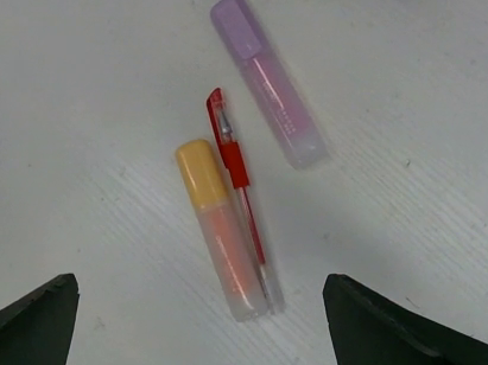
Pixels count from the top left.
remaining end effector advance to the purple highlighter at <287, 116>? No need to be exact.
15 centimetres
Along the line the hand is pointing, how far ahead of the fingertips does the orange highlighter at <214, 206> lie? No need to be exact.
11 centimetres
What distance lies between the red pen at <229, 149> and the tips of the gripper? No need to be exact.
16 centimetres
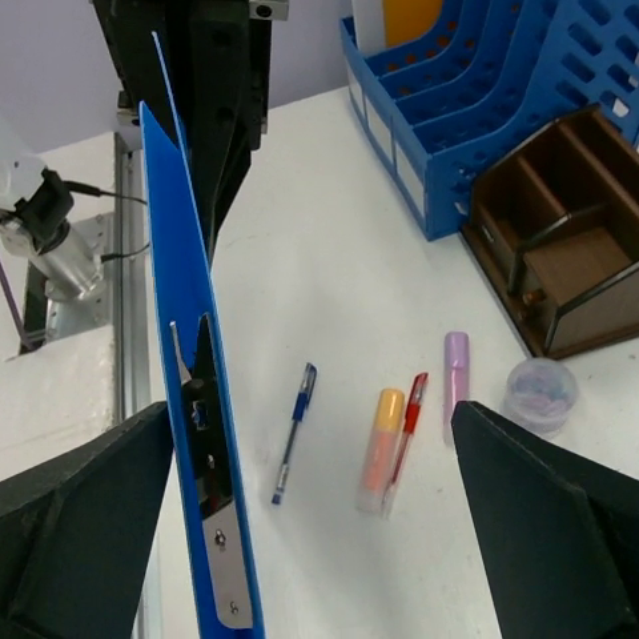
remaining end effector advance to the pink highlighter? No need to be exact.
24 centimetres
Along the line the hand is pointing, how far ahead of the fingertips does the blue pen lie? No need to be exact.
23 centimetres
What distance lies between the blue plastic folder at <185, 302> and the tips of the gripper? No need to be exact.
5 centimetres
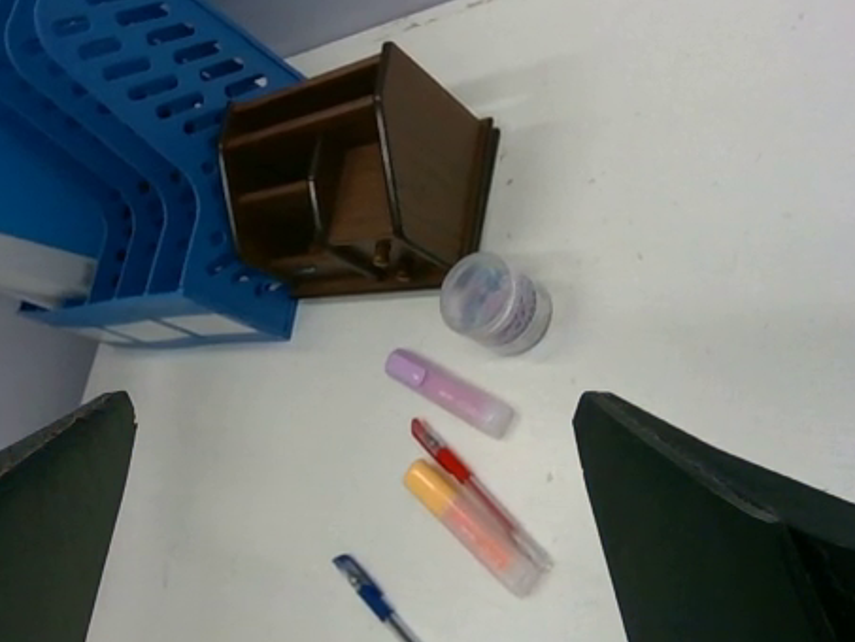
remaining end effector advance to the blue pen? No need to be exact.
11 centimetres
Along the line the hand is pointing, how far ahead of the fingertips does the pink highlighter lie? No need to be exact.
22 centimetres
